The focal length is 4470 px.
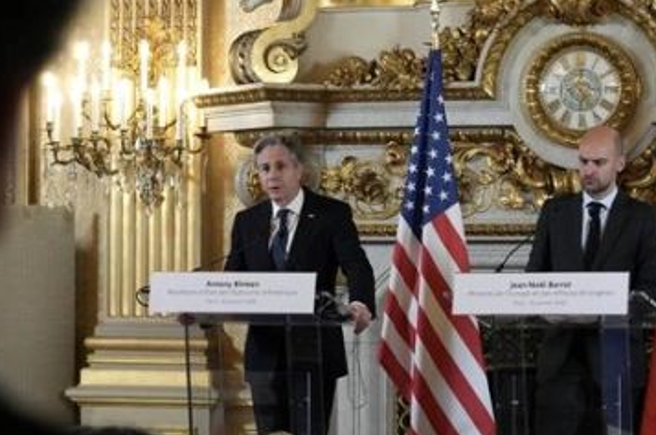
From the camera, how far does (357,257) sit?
14.2m

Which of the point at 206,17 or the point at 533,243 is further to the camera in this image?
the point at 206,17

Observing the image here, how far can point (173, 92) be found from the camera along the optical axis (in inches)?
678

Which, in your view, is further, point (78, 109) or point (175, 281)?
point (78, 109)

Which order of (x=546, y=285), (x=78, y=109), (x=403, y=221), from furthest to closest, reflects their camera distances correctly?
(x=78, y=109) → (x=403, y=221) → (x=546, y=285)

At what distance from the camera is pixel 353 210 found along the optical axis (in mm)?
16566

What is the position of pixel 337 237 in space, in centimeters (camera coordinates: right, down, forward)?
(3, 6, 1419)

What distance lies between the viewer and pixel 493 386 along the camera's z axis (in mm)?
15110

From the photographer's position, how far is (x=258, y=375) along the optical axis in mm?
13727

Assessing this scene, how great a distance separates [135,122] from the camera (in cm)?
1708

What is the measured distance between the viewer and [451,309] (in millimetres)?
14138

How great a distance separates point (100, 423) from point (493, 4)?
2260mm

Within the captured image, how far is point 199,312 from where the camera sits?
504 inches

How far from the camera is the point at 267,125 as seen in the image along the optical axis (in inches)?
647

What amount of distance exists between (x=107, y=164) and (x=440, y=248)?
9.20 feet

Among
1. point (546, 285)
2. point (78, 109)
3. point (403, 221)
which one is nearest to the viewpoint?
point (546, 285)

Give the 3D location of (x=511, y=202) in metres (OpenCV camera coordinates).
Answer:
(0.67, -0.05, 16.26)

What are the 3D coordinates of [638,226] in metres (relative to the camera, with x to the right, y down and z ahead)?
(0.97, 0.03, 14.01)

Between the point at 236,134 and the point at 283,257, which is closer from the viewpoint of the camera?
the point at 283,257

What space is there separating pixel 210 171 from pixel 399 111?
1.15 meters

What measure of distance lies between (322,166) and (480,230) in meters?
0.72

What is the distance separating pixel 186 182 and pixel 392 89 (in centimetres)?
115

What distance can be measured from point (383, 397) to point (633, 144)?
139cm
